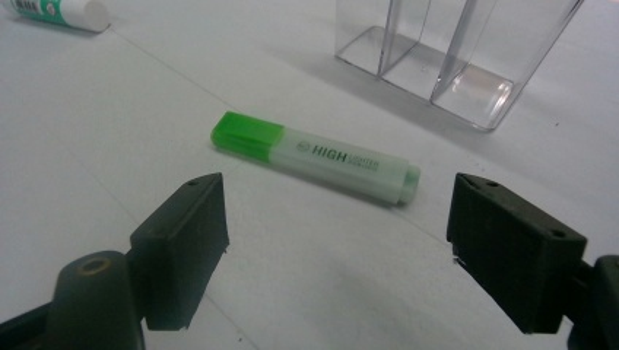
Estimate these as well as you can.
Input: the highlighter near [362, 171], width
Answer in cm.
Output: Somewhere near 2.4cm.
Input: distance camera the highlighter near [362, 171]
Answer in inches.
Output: I'd say 6.6in.
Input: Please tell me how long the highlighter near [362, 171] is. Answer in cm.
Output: I'd say 11.9cm.
